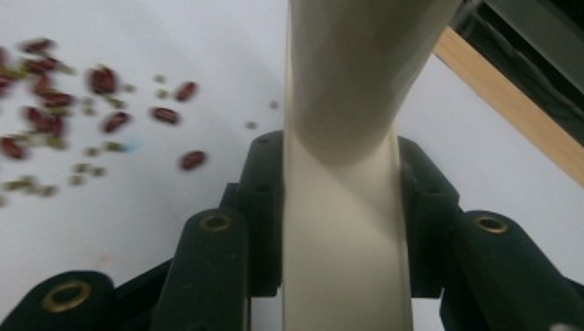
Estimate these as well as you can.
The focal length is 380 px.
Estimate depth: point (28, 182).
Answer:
17.8 cm
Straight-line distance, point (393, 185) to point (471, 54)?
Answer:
37.5 cm
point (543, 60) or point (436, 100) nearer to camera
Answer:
point (436, 100)
